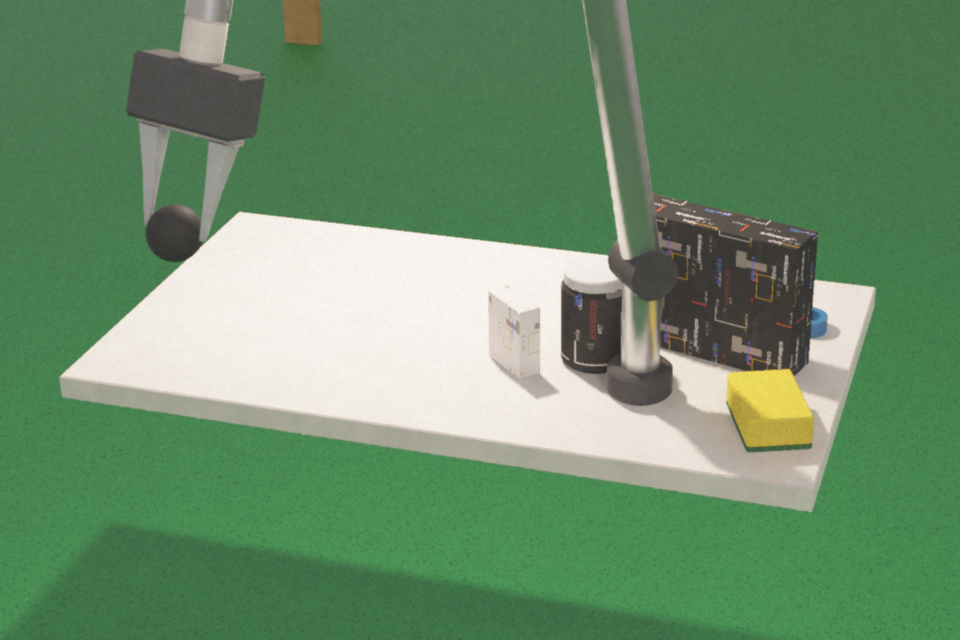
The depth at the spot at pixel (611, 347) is 2.15 metres.
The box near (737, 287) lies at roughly 2.12 metres from the camera.
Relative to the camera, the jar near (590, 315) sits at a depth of 2.12 metres.
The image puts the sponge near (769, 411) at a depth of 2.00 metres.
